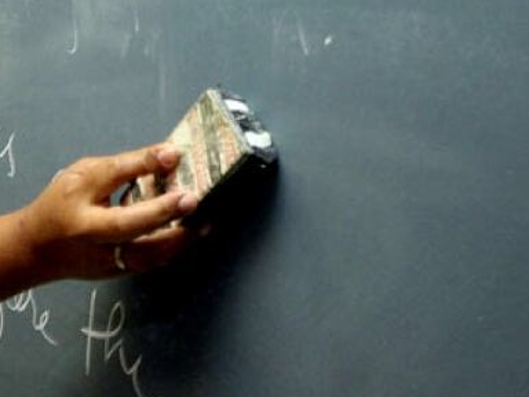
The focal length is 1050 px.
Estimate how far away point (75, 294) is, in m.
0.827
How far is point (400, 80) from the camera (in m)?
0.600
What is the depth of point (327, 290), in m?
0.642
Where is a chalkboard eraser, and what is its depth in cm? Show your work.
Location: (212, 152)
Edge pixels: (123, 203), (256, 116)
Span in the image = √((256 − 123)² + (203 − 116)²) = 159 px
Physical span ≈ 10.0 cm
Distance = focal length × physical span ÷ span in the image = 1050 × 10.0 ÷ 159 = 66.0 cm
